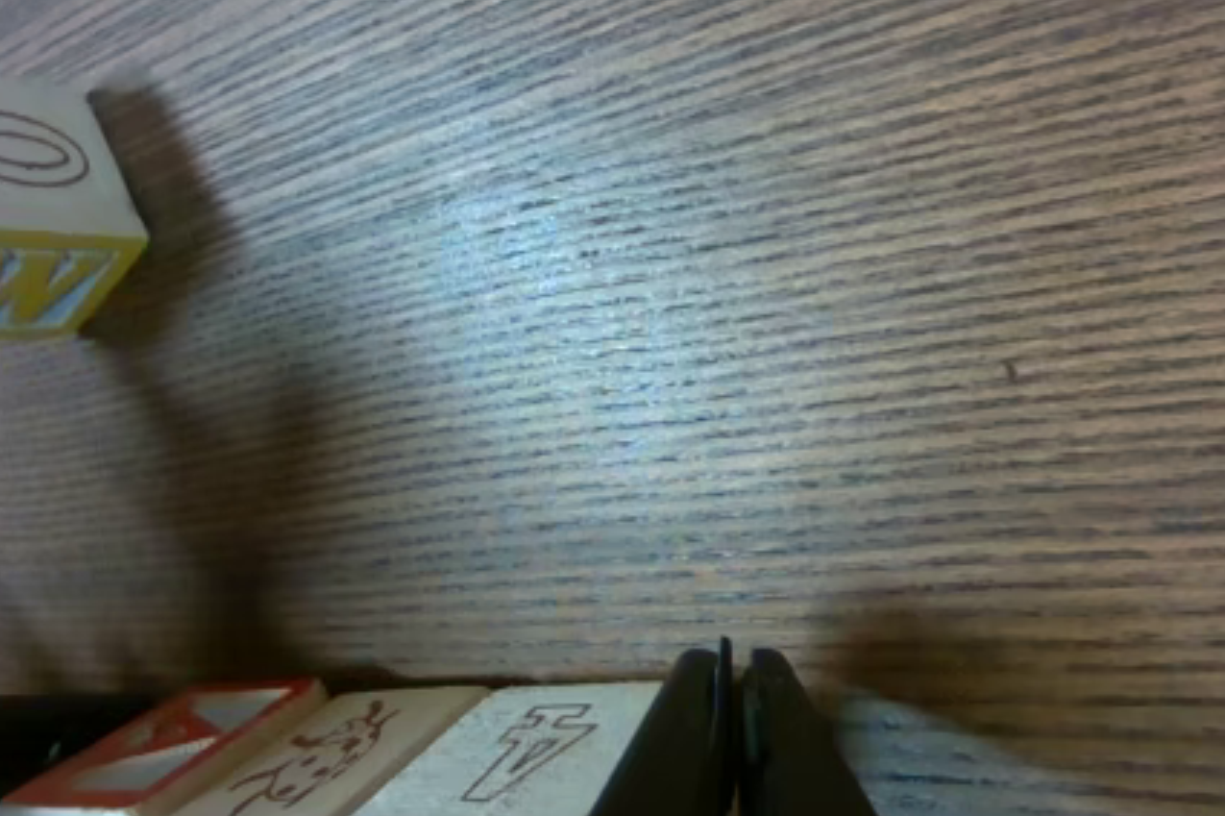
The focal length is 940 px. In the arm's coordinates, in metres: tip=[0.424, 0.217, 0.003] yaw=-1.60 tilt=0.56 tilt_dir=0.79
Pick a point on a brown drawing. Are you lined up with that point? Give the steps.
Brown drawing: at (551, 728)
Where the gripper would land: (780, 647)
Error right in the image ≈ -0.024 m
Error up in the image ≈ -0.010 m
Image right, in the arm's axes = (cos(yaw), sin(yaw)) = (cos(-1.60), sin(-1.60)) = (-0.029, -1.000)
Image up, in the arm's axes = (-sin(yaw), cos(yaw)) = (1.000, -0.029)
Move = error right × image right + error up × image up = -0.024 × (-0.029, -1.000) + (-0.010) × (1.000, -0.029) = (-0.009, 0.024) m
Target = tip + move = (0.424, 0.217) + (-0.009, 0.024) = (0.415, 0.241) m
Length of the move = √((-0.009)² + 0.024²) = 0.026 m
Lined up (within 0.02 m)? 0.026 ≥ 0.02, so no
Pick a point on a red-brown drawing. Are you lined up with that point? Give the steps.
Red-brown drawing: at (327, 754)
Where the gripper would land: (780, 647)
Error right in the image ≈ -0.055 m
Error up in the image ≈ -0.018 m
Image right, in the arm's axes = (cos(yaw), sin(yaw)) = (cos(-1.60), sin(-1.60)) = (-0.029, -1.000)
Image up, in the arm's axes = (-sin(yaw), cos(yaw)) = (1.000, -0.029)
Move = error right × image right + error up × image up = -0.055 × (-0.029, -1.000) + (-0.018) × (1.000, -0.029) = (-0.016, 0.056) m
Target = tip + move = (0.424, 0.217) + (-0.016, 0.056) = (0.408, 0.273) m
Length of the move = √((-0.016)² + 0.056²) = 0.058 m
Lined up (within 0.02 m)? 0.058 ≥ 0.02, so no
